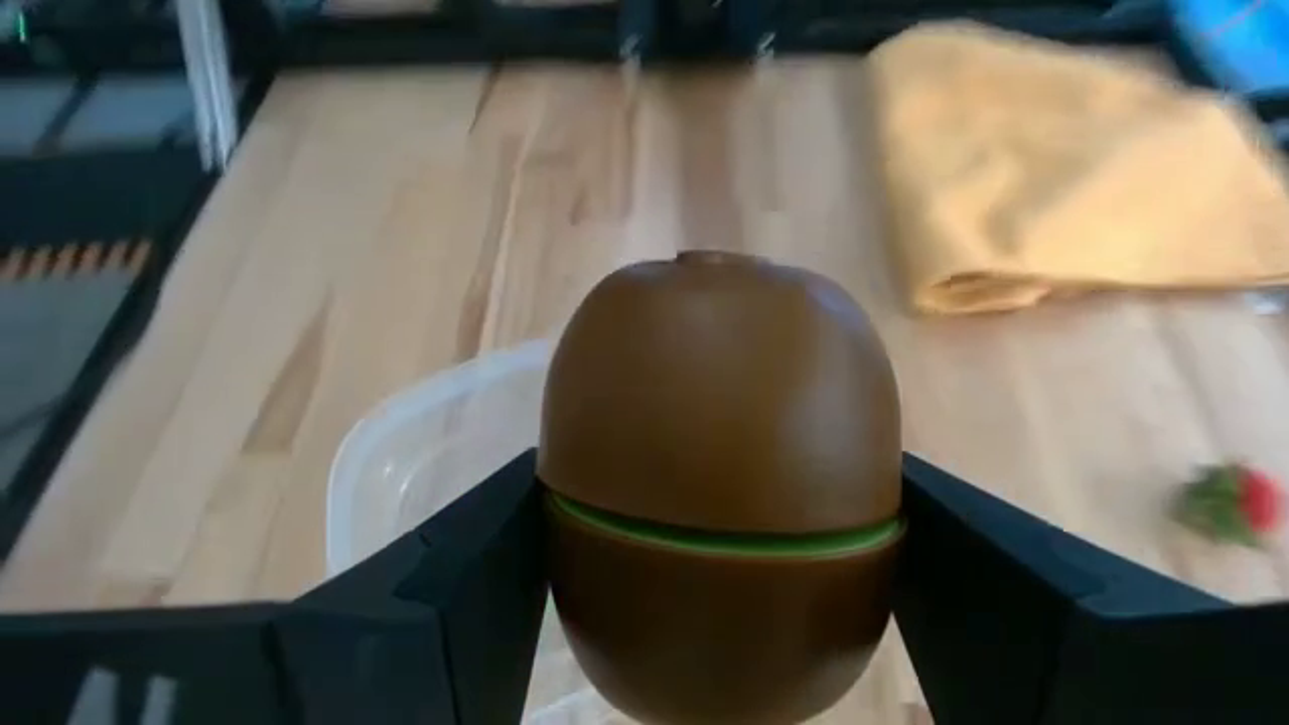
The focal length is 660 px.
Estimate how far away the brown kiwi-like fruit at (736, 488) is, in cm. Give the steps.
Physical size ≈ 4.5 cm
Edge pixels: (548, 488), (899, 488)
Apparent size = 899 - 548 = 351 px
Distance = focal length × physical size / apparent size = 660 × 4.5 / 351 = 8.5 cm
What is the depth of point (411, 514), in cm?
33.4
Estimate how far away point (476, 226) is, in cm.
44.2
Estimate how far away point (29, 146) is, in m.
0.51
